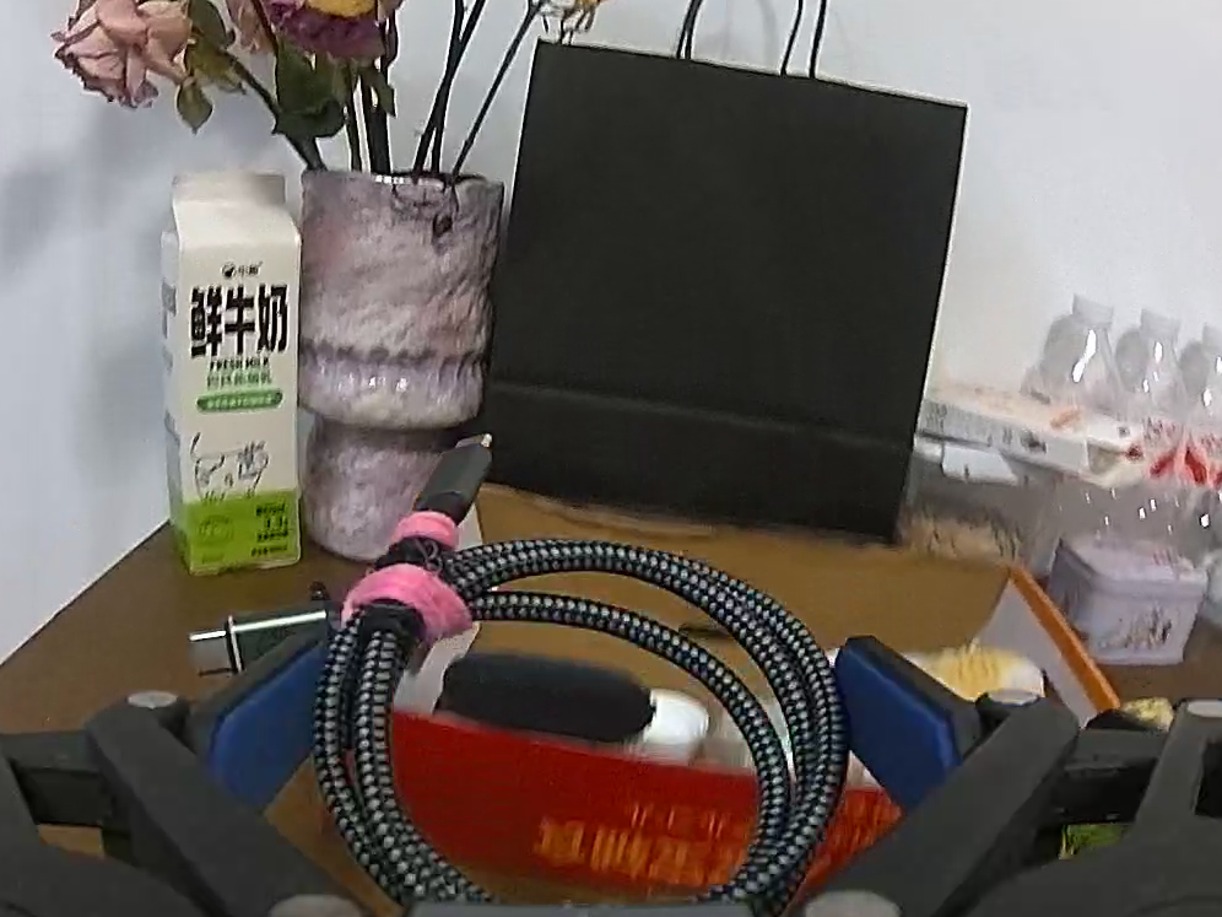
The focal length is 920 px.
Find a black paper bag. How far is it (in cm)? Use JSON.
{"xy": [723, 252], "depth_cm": 50.1}
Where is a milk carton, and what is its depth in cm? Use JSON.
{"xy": [232, 236], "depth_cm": 47.5}
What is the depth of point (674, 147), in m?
0.492
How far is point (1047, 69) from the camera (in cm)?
55.3
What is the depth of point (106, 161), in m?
0.618
